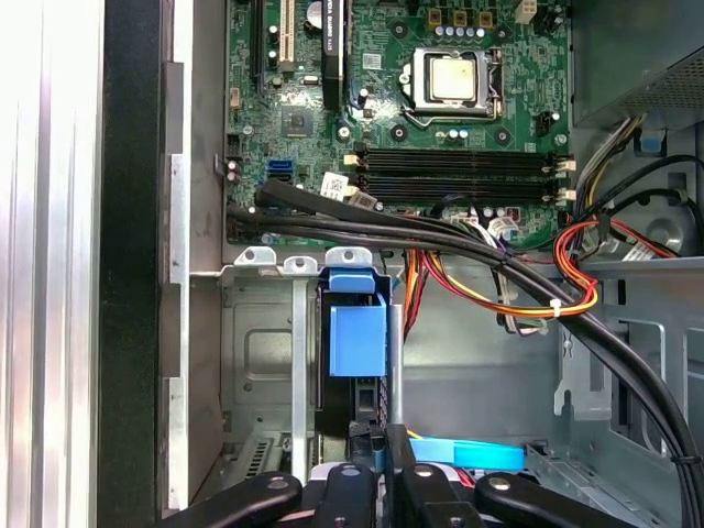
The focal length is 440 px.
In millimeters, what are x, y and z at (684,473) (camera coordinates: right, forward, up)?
(147, 190, -90)

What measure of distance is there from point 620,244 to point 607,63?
12.1cm

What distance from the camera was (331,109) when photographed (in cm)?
28.6

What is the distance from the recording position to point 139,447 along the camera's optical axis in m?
0.14

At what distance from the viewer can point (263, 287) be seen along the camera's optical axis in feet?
1.02

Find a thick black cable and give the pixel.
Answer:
(462, 248)

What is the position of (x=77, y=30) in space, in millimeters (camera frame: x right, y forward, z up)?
(-198, 310, 173)

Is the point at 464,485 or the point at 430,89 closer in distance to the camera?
the point at 464,485

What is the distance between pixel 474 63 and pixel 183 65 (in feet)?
0.75

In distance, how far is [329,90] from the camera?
255mm

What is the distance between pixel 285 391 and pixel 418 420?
0.326 feet

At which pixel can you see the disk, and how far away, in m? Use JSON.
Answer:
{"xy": [358, 341], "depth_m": 0.159}

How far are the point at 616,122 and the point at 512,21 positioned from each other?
10.6 centimetres

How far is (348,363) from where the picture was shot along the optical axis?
0.16 metres

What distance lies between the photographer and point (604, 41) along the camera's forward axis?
0.29 m

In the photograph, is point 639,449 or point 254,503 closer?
point 254,503

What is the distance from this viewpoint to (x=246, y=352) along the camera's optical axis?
308 millimetres

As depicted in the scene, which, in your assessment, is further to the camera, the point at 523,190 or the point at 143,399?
the point at 523,190

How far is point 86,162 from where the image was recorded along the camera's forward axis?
0.31 meters
